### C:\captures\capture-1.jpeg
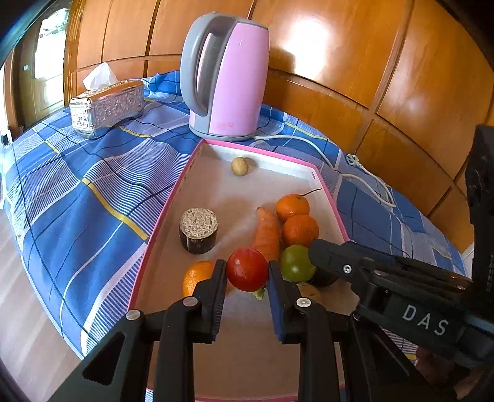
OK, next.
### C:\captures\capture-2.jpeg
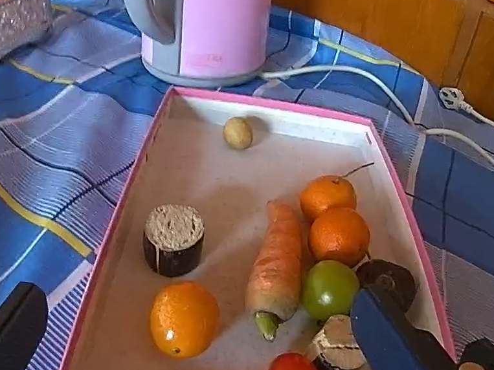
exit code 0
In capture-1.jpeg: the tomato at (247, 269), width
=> The tomato at (247, 269): about 0.025 m.
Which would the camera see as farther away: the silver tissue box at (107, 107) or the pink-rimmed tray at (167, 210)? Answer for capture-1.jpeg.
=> Looks like the silver tissue box.
